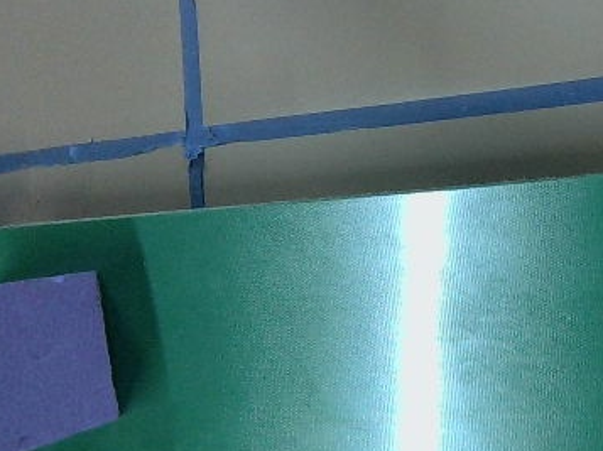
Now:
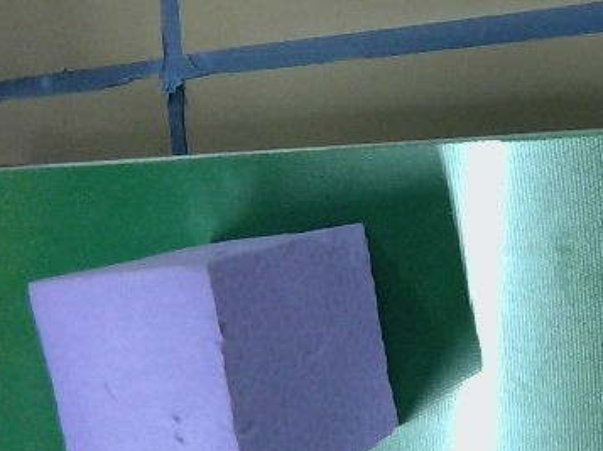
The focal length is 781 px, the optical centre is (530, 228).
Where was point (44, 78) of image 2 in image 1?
[72, 148]
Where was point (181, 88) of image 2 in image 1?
[201, 155]
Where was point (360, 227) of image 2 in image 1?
moved
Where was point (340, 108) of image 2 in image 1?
[343, 170]
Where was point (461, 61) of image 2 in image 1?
[446, 130]
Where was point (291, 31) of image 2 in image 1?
[301, 107]
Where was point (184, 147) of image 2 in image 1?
[202, 206]
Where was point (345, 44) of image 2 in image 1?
[348, 117]
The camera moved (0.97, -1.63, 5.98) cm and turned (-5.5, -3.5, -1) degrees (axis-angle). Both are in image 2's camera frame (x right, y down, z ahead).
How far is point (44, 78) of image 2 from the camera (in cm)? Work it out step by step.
Same point in image 1: (72, 148)
Lens distortion: small
Corrected for the turn = (72, 148) rotated by (5.5, 3.5, 1) degrees = (130, 68)
Parallax in x = 130 - 44 = 86 px
Pixels from centre = 130 - 530 = -400 px
Depth = (focal length * move right - pixels from centre * move ahead) / parallax = (781 * 0.97 - (-400) * 5.98) / 86 = (757.57 - (-2392)) / 86 = 3149.57 / 86 = 36.6 cm
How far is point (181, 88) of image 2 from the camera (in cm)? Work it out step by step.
Same point in image 1: (201, 155)
Lens distortion: small
Corrected for the turn = (201, 155) rotated by (5.5, 3.5, 1) degrees = (254, 76)
Parallax in x = 254 - 181 = 73 px
Pixels from centre = 254 - 530 = -276 px
Depth = (focal length * move right - pixels from centre * move ahead) / parallax = (781 * 0.97 - (-276) * 5.98) / 73 = (757.57 - (-1650.48)) / 73 = 2408.05 / 73 = 33.0 cm
